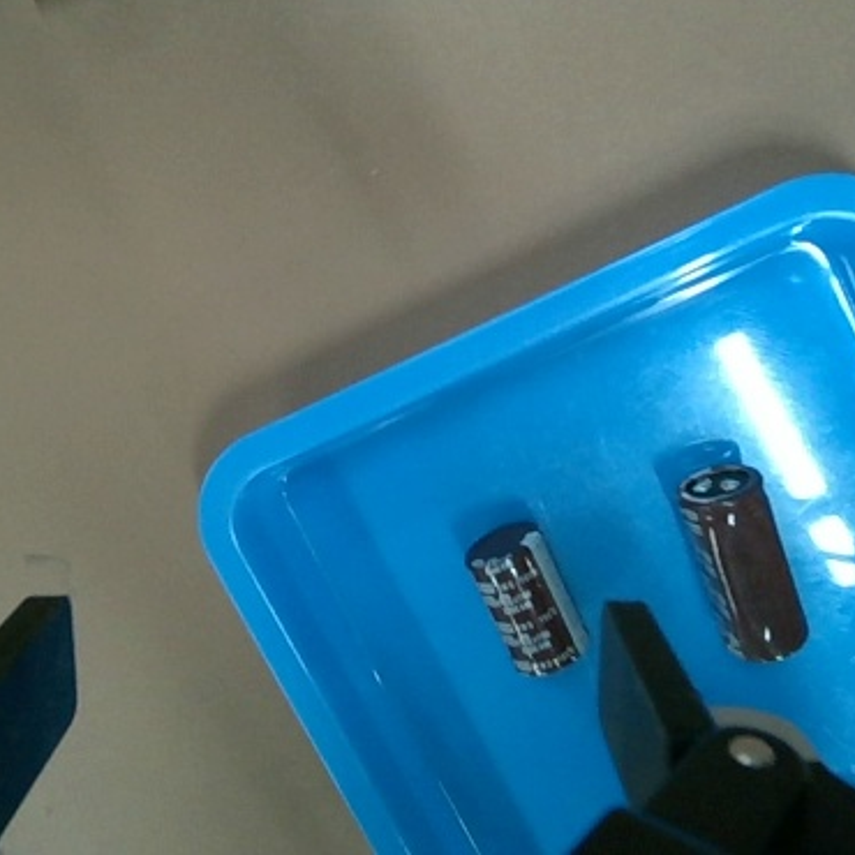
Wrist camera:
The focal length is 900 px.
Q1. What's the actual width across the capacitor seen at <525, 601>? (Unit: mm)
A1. ~28 millimeters

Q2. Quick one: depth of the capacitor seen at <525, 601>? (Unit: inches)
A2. ~12.1 inches

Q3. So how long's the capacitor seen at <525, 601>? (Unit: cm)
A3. ~5.1 centimeters

